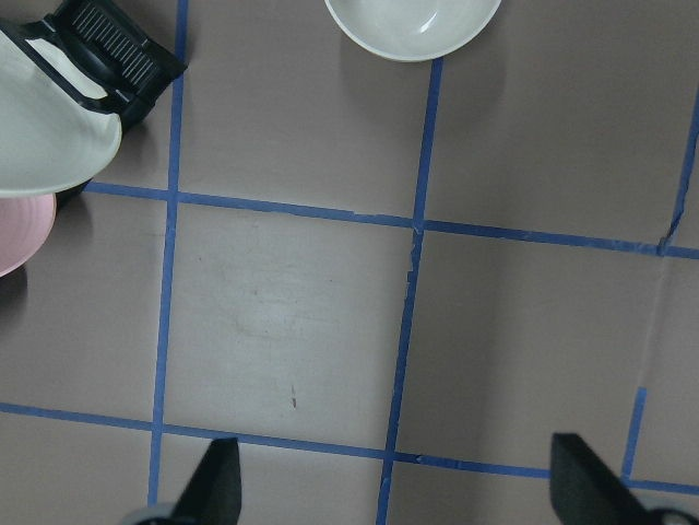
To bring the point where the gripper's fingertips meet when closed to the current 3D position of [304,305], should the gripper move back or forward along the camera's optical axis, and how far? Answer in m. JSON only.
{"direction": "forward", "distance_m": 0.345}

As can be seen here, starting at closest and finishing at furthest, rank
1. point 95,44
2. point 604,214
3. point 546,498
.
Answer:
point 95,44, point 604,214, point 546,498

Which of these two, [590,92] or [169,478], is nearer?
[590,92]

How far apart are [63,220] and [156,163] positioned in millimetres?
111

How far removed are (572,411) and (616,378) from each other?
0.054m

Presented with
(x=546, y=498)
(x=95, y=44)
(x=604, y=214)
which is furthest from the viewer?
(x=546, y=498)

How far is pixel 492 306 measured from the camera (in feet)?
1.634

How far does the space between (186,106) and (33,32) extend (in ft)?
0.437

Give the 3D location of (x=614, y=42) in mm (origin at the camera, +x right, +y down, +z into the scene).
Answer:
(239, -203, 461)

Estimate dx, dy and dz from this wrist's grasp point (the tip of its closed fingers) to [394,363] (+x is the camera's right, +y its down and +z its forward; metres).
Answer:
(0.030, 0.042, 0.350)

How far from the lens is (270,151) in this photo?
0.485 m

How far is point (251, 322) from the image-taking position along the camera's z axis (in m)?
0.509

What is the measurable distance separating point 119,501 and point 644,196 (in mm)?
617

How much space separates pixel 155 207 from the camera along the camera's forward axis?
19.52 inches

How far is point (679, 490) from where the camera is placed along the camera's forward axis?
1.697ft

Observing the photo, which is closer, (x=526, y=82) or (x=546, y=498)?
(x=526, y=82)

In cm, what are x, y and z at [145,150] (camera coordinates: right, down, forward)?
(-19.9, -11.0, 48.8)

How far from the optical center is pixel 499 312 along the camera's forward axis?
49.8 centimetres

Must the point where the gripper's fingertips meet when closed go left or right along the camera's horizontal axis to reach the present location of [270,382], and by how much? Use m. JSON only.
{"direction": "left", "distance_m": 0.096}

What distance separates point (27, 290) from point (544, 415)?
53.7 cm

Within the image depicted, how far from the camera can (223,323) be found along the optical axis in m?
0.510

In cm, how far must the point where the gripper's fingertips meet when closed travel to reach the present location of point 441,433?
38.4

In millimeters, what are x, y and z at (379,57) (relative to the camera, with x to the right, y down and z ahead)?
(25, -192, 470)

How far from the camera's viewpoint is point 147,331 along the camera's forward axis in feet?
1.685

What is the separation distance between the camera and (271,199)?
19.35 inches

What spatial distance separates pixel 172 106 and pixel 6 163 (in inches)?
5.96

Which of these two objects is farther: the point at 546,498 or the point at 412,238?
the point at 546,498
